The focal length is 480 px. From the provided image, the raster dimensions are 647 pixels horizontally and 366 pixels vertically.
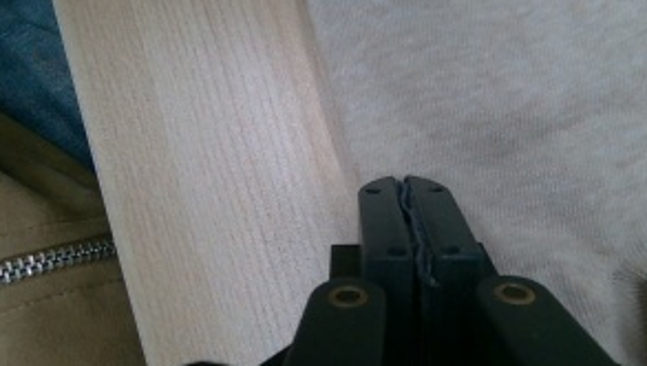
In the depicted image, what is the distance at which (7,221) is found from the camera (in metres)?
0.161

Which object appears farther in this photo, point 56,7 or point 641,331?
point 56,7

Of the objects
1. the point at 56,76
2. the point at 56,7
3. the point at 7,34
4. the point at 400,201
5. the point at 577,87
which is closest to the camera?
the point at 400,201

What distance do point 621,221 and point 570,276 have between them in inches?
0.66

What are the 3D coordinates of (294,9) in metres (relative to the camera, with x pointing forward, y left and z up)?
(0.122, 0.007, 0.044)

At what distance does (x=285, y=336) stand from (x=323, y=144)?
4.7cm

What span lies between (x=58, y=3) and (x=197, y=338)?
98 mm

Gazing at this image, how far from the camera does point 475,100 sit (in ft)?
0.364

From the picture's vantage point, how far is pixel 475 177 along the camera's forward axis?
0.110 m

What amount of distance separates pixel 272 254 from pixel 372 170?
0.104 ft

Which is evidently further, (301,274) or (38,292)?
(38,292)

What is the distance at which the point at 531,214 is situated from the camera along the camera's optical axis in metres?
0.106

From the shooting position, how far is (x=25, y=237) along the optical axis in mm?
161

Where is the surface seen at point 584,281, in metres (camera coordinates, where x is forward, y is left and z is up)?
(0.103, -0.058, -0.022)

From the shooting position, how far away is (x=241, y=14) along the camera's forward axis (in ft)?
0.409

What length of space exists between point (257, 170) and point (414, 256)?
0.202 ft

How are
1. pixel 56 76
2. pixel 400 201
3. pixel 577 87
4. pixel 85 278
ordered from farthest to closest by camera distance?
pixel 56 76, pixel 85 278, pixel 577 87, pixel 400 201

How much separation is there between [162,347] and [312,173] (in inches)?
2.27

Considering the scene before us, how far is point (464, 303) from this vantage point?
0.062 m

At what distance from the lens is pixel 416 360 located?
6.7 centimetres

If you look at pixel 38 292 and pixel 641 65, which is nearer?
pixel 641 65

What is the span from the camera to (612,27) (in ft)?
0.346

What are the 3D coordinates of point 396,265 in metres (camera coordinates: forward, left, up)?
(0.064, -0.010, -0.011)
